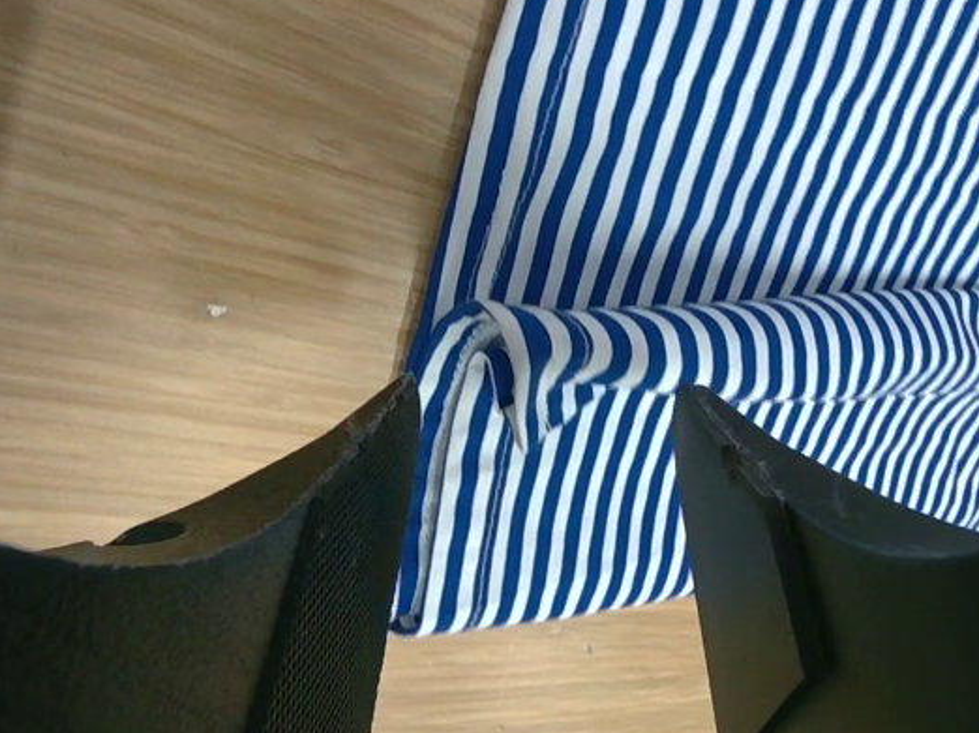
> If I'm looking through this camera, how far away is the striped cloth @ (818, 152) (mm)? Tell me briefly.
202 mm, roughly.
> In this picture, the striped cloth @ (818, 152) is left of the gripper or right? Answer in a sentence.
I'm going with right.
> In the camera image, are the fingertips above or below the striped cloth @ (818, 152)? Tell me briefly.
In the camera image, the fingertips are below the striped cloth @ (818, 152).
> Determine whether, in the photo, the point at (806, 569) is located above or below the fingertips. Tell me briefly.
In the photo, the point at (806, 569) is below the fingertips.
